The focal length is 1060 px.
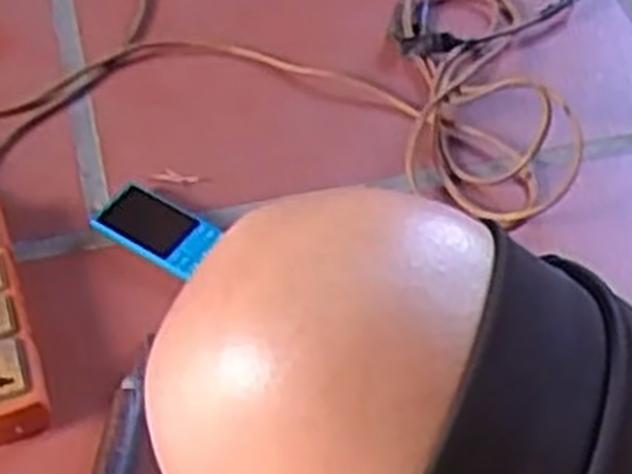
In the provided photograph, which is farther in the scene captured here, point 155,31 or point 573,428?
point 155,31

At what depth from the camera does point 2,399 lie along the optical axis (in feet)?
2.221

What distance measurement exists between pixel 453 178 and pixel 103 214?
0.279 metres

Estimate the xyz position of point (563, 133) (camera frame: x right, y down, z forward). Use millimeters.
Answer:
(201, -84, 863)

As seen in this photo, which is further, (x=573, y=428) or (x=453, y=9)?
(x=453, y=9)

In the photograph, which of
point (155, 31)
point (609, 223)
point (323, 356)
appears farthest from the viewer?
point (155, 31)

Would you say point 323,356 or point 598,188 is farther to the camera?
point 598,188

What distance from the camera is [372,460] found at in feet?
0.790

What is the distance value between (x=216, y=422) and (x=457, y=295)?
0.064 meters

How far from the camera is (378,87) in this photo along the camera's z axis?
915 millimetres

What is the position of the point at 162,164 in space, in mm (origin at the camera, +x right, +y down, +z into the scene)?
(-124, -59, 857)

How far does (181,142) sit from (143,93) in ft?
0.219

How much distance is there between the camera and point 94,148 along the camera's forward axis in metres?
0.867

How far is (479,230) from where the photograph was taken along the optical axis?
0.888ft

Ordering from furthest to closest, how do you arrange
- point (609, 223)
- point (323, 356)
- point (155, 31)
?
point (155, 31), point (609, 223), point (323, 356)

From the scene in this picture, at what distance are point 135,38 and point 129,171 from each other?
0.153 meters

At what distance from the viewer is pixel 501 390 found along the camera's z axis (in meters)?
0.243

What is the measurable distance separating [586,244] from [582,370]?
0.576 metres

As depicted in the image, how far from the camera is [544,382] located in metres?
0.248

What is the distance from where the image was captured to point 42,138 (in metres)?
0.880

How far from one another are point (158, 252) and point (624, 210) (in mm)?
364

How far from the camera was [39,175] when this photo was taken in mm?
853

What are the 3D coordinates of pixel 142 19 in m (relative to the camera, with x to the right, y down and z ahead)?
(-0.156, -0.195, 0.956)
